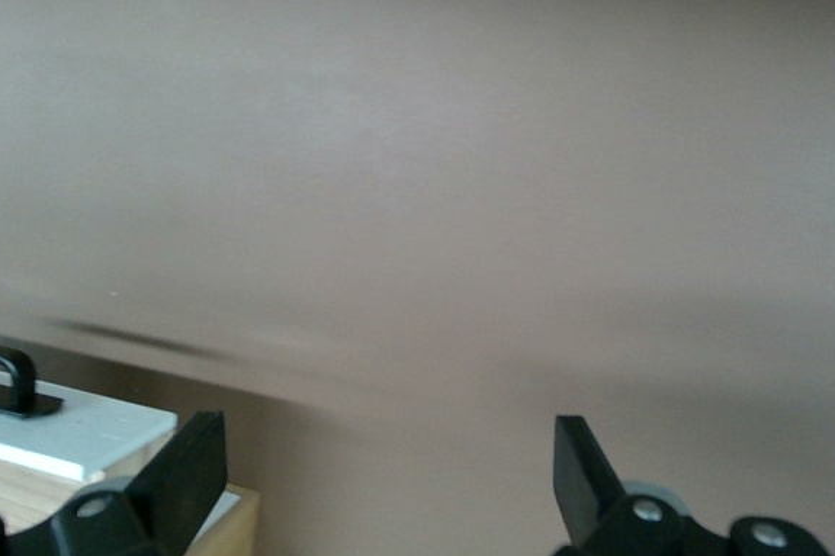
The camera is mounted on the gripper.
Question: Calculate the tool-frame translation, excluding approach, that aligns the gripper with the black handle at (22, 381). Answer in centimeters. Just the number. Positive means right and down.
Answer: [-24.6, 6.1]

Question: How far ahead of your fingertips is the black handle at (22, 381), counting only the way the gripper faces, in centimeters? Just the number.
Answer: 18.3

